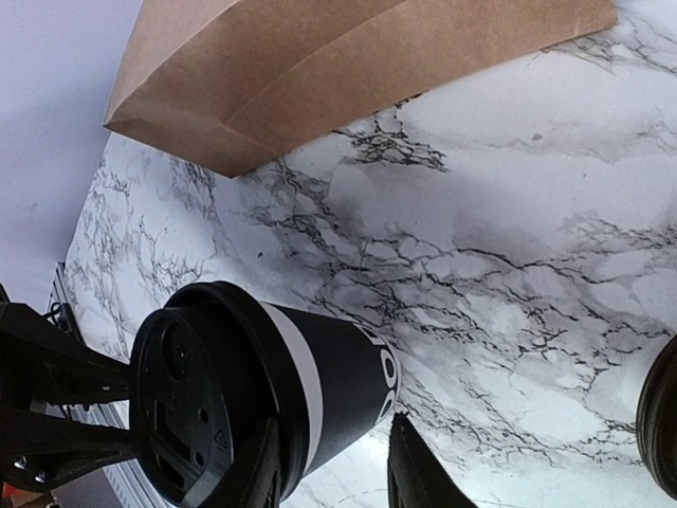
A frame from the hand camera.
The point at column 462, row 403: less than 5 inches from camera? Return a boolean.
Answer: False
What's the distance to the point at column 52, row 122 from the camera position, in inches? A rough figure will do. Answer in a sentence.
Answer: The point at column 52, row 122 sits 18 inches from the camera.
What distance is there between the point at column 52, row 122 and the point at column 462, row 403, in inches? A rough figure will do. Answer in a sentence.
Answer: In the real scene, the point at column 52, row 122 and the point at column 462, row 403 are separated by 27 inches, point to point.
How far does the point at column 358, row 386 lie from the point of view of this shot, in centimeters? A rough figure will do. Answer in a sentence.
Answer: The range from the camera to the point at column 358, row 386 is 13 centimeters.
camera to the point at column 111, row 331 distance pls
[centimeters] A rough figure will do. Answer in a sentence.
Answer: The point at column 111, row 331 appears at a camera distance of 39 centimeters.
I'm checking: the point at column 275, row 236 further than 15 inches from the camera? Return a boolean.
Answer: False
